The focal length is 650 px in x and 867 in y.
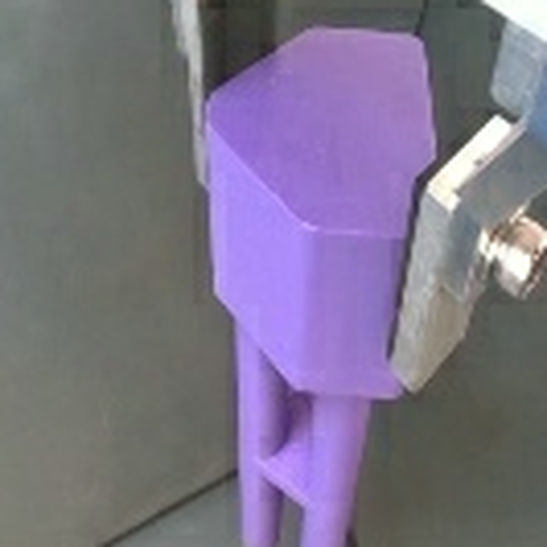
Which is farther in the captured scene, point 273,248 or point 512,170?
point 273,248

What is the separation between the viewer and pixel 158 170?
32.8 cm

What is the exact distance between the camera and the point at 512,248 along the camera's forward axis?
10.5 cm

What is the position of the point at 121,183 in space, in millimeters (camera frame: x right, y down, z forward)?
(-75, -33, 323)

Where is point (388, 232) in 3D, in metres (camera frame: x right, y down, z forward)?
(0.024, -0.006, 0.133)

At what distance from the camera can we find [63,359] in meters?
0.322

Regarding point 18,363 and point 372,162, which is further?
point 18,363

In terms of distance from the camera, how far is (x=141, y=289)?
13.01 inches

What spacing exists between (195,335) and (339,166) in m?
0.211

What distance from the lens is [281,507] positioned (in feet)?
0.793

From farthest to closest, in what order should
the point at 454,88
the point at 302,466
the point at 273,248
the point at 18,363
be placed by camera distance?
the point at 454,88
the point at 18,363
the point at 302,466
the point at 273,248

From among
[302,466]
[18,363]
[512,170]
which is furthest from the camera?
[18,363]

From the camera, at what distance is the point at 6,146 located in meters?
0.306

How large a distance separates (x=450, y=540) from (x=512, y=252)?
0.723 feet

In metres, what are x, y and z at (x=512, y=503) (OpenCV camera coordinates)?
(0.108, 0.078, 0.282)

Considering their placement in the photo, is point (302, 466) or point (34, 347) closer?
point (302, 466)

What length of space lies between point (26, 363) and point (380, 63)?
22.6 cm

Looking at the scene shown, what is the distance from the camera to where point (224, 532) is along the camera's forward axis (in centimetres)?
34.7

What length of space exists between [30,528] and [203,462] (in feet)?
0.305

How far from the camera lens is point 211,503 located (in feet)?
1.164

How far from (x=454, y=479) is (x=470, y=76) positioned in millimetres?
152

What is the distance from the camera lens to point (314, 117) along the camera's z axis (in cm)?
15.0

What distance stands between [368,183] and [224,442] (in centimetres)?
23.3
